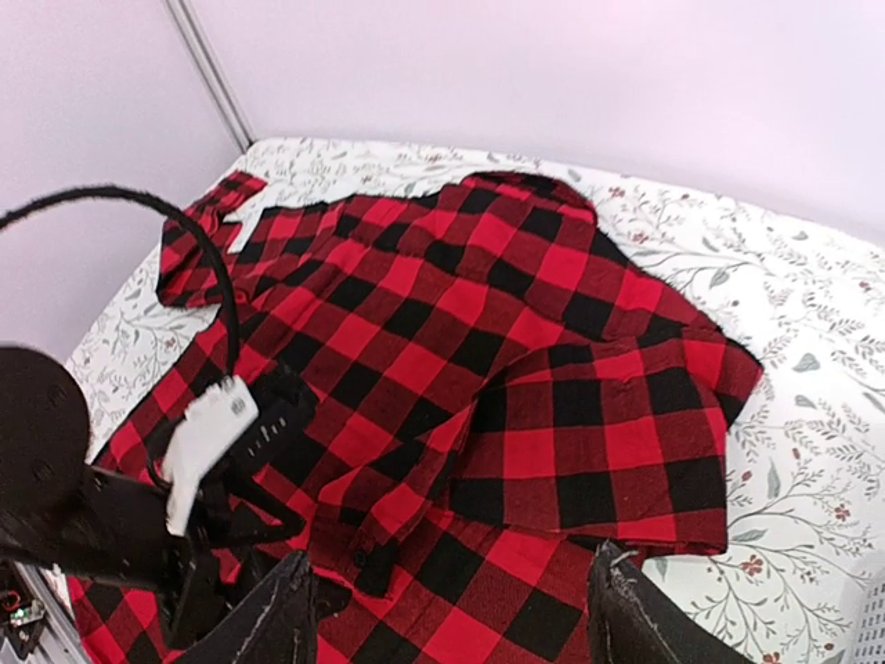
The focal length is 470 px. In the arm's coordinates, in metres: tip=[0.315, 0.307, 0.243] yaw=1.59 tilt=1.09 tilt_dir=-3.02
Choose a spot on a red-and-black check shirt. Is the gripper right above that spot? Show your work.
Red-and-black check shirt: at (530, 401)
Where the gripper would land: (517, 610)
Gap right in the picture ≈ 0.022 m
Gap up in the picture ≈ 0.154 m
Picture right, in the arm's axes = (cos(yaw), sin(yaw)) = (cos(1.59), sin(1.59)) = (-0.019, 1.000)
Picture up, in the arm's axes = (-sin(yaw), cos(yaw)) = (-1.000, -0.019)
Move = gap right × picture right + gap up × picture up = 0.022 × (-0.019, 1.000) + 0.154 × (-1.000, -0.019) = (-0.154, 0.019) m
New position = tip + move = (0.315, 0.307) + (-0.154, 0.019) = (0.161, 0.326) m
Length of the move = √((-0.154)² + 0.019²) = 0.155 m
Lined up (within 0.02 m)? 0.155 ≥ 0.02, so no
